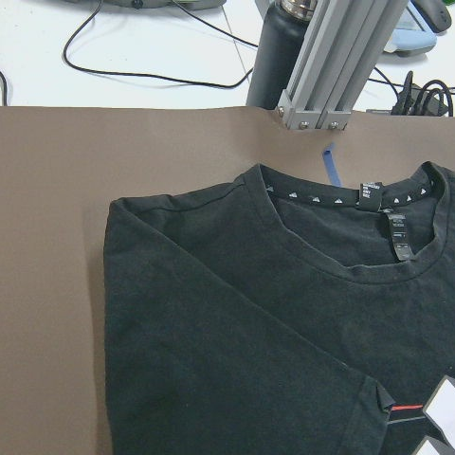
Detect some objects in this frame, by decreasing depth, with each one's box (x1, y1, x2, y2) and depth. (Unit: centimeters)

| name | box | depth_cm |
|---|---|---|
| blue telephone | [384, 2, 437, 57] | 76.4 |
| black power adapter | [399, 84, 448, 117] | 63.3 |
| blue tape strip | [322, 142, 342, 187] | 42.3 |
| black water bottle | [246, 0, 317, 110] | 39.8 |
| aluminum profile post | [279, 0, 408, 129] | 35.6 |

